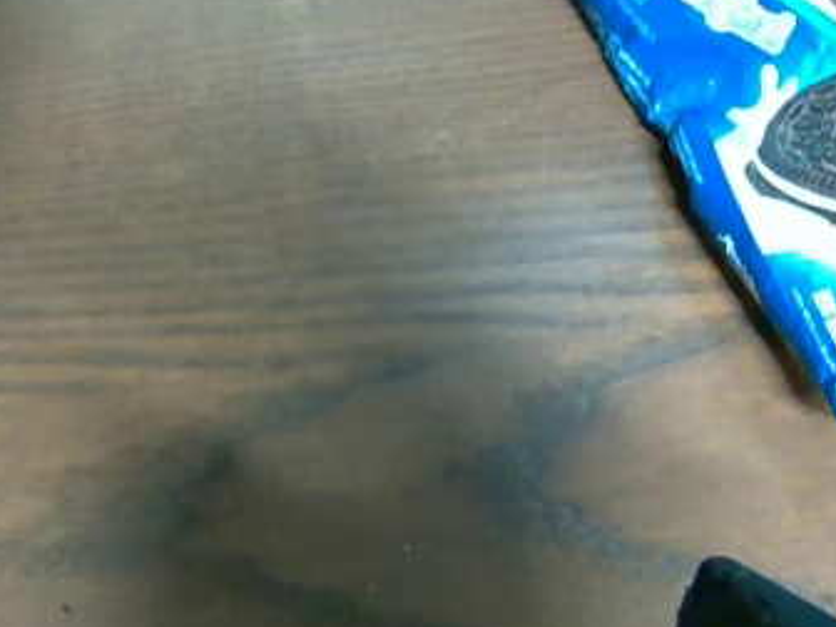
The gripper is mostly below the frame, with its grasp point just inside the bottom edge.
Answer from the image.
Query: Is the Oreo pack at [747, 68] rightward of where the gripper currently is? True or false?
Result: True
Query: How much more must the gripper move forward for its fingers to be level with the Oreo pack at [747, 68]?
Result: About 5.3 inches
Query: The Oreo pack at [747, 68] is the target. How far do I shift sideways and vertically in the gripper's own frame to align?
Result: 4.3 inches to the right, then 1.6 inches up
